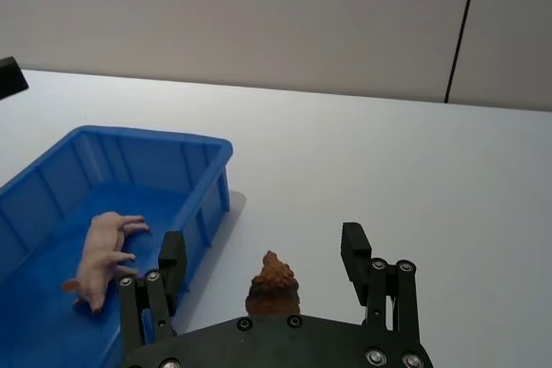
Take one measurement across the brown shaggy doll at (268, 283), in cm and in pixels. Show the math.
True size: about 2.8 cm
Endpoints: (252, 285), (297, 282)
Apparent size = sqrt((297 - 252)^2 + (285 - 282)^2) = 45 px
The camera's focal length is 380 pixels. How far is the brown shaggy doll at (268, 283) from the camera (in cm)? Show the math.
Distance = focal length * true size / apparent size = 380 * 2.8 / 45 = 23.6 cm
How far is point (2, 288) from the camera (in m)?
0.31
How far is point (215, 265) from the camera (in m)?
0.32
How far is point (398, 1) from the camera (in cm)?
46.9
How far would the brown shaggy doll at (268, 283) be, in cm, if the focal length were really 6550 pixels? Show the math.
Distance = focal length * true size / apparent size = 6550 * 2.8 / 45 = 407.6 cm
